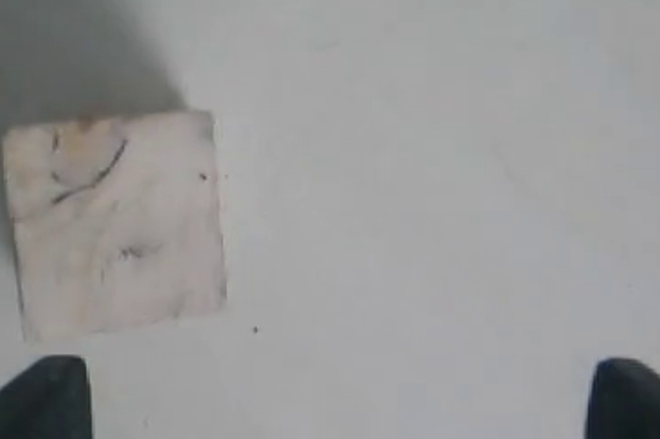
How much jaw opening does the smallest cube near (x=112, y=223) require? about 3.8 centimetres
